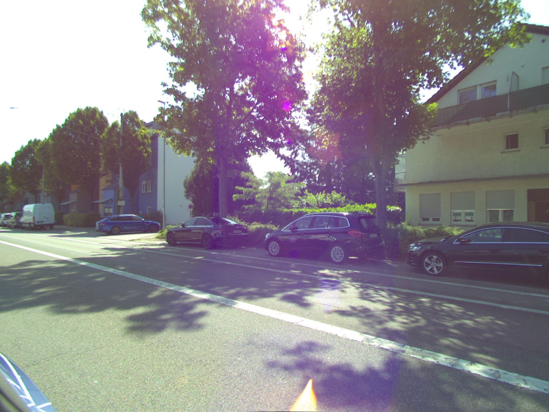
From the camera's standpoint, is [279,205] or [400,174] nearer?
[400,174]

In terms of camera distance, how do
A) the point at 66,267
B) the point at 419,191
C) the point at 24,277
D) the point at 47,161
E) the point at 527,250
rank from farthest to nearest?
the point at 47,161, the point at 419,191, the point at 66,267, the point at 24,277, the point at 527,250

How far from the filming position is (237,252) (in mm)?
14424

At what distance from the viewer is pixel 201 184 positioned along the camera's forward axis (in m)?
25.8

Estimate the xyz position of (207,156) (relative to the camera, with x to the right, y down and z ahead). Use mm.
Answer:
(-3733, -2689, 19320)

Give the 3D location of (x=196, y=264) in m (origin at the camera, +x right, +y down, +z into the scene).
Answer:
(-2.32, 1.69, 10.35)

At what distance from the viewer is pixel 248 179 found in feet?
86.3

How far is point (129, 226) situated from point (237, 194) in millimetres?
8730

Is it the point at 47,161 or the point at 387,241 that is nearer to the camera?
the point at 387,241

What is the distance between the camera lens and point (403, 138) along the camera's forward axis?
11954 millimetres

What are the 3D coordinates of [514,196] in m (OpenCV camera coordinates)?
(11.54, -0.45, 16.03)

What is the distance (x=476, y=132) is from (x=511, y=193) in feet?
11.6

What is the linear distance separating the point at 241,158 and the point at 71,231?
75.5ft

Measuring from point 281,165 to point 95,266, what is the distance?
28451 mm

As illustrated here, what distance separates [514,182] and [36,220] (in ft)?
133

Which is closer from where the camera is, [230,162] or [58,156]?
[230,162]

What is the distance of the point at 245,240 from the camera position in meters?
15.6

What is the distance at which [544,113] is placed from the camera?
14584 mm

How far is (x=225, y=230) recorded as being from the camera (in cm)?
1508

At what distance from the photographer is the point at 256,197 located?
23528 mm

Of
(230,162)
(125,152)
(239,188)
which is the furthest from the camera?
(125,152)

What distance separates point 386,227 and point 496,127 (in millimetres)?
8968

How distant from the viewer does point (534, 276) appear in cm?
723
